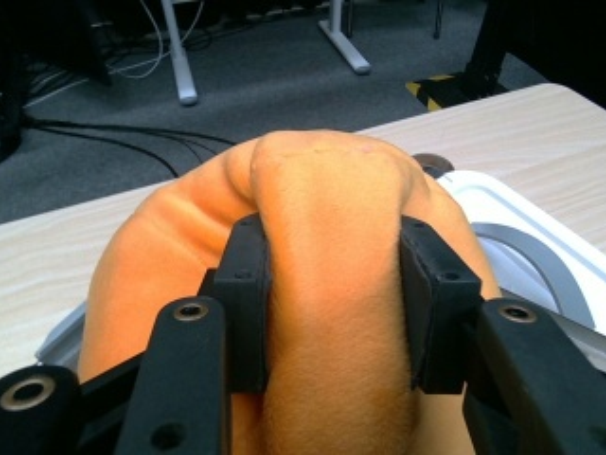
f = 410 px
<question>Next: the soft orange toy seen at (338, 285) or the spot at (93, 141), which is closer to the camera?</question>
<answer>It looks like the soft orange toy seen at (338, 285) is nearer.</answer>
<question>Need depth of the spot at (88, 143) from the camera. [centimetres]</question>
<answer>Estimated at 150.1 centimeters.</answer>
<question>Can you tell how far the spot at (220, 88) is from the camera? [centimetres]</question>
<answer>Approximately 175.0 centimeters.</answer>
